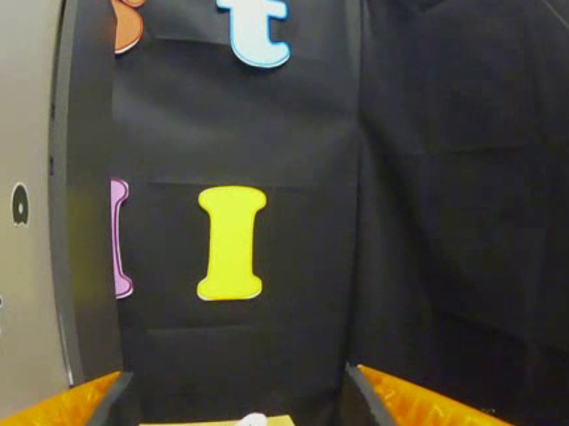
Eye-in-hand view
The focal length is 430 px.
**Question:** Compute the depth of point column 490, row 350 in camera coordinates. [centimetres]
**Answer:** The depth is 68.4 cm.

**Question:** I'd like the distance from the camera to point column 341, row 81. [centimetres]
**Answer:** Around 107.8 cm.

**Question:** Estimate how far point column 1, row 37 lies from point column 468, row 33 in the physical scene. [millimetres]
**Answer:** About 779 mm apart.

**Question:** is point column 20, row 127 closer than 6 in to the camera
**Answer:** no

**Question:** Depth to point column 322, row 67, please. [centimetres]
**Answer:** The camera is 105.7 cm from point column 322, row 67.

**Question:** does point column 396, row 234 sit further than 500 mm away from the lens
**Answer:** yes

